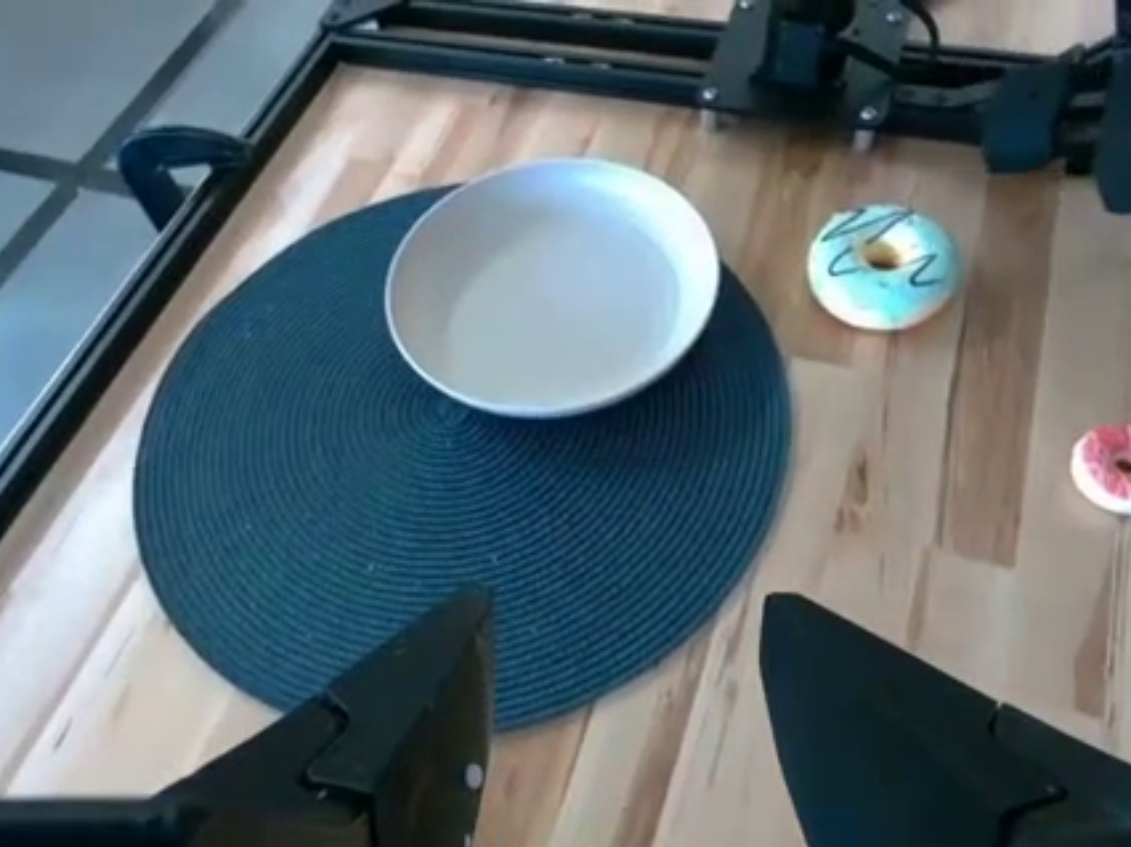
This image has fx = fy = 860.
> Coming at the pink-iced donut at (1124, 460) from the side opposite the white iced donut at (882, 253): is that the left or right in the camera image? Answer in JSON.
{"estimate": "right"}
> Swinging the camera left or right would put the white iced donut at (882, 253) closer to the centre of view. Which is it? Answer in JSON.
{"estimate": "right"}
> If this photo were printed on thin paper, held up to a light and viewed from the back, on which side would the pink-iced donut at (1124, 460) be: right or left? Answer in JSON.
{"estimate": "left"}
